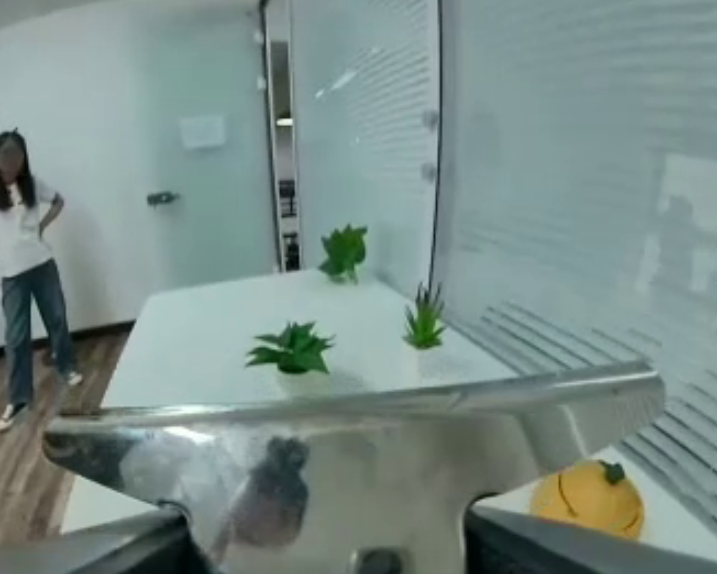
measured distance the surface at <229, 319> to the surface at <49, 355> = 2.64 m.
spatial distance the surface at <128, 133> to the surface at <566, 328> = 2.70 m.
distance the surface at <51, 243> to the surface at <429, 214> = 2.74 m.
the surface at <566, 328>-the surface at <117, 141> closer to camera = The surface at <566, 328>.
lens-to-surface at <429, 214> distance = 0.67 m.
the surface at <229, 319> observed depth = 0.63 m.
